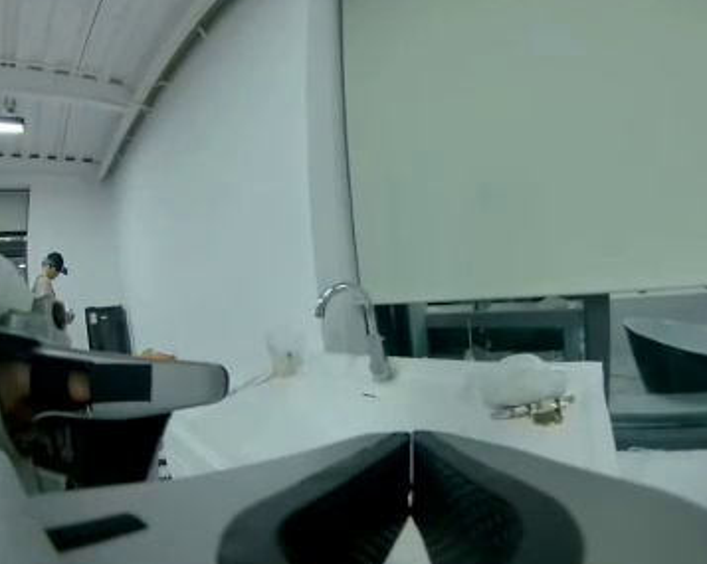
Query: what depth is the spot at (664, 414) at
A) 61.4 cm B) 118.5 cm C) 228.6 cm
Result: A)
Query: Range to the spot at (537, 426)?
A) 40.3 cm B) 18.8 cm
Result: A)
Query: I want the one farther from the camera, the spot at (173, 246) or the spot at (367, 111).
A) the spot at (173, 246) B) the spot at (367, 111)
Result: A)
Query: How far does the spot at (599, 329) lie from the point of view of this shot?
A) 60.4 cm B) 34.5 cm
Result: A)
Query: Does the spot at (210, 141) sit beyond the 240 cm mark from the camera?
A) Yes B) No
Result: B)
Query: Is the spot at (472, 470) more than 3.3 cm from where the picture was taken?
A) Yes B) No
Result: A)
